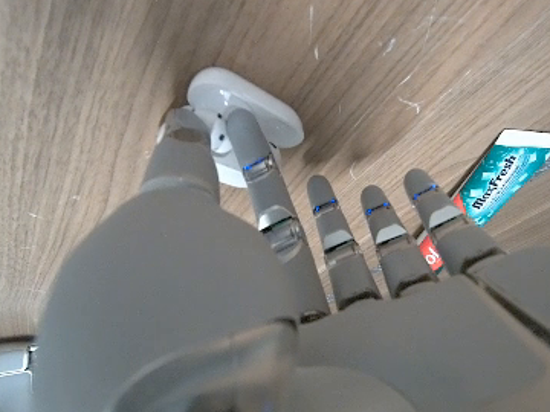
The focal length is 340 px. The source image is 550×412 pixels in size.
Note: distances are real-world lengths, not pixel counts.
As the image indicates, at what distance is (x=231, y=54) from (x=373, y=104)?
82mm

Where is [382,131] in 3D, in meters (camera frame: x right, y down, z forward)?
(0.066, -0.041, 0.205)

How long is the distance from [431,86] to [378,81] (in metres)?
0.033

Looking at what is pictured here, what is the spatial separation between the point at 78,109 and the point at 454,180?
25.7 centimetres

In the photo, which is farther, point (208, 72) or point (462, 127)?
point (462, 127)

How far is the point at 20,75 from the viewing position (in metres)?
0.142

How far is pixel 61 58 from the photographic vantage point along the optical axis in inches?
5.47

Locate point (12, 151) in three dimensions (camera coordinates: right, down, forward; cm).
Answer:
(-12.5, -2.3, 17.1)

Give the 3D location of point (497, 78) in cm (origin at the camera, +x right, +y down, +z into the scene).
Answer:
(12.5, -6.5, 18.6)

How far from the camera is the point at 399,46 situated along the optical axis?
159 millimetres

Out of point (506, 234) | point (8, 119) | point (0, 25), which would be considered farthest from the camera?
point (506, 234)

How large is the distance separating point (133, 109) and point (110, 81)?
0.015 m

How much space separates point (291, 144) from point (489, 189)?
0.179 m

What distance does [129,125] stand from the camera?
0.559 ft

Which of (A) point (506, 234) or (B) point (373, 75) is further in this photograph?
(A) point (506, 234)

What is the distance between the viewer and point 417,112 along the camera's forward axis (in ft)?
0.644

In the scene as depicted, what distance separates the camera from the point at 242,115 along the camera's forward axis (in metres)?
0.148

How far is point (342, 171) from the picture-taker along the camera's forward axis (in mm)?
231

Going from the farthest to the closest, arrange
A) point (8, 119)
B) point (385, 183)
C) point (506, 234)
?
1. point (506, 234)
2. point (385, 183)
3. point (8, 119)

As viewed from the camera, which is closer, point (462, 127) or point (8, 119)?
point (8, 119)

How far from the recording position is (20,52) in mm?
135

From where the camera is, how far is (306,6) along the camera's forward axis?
138mm
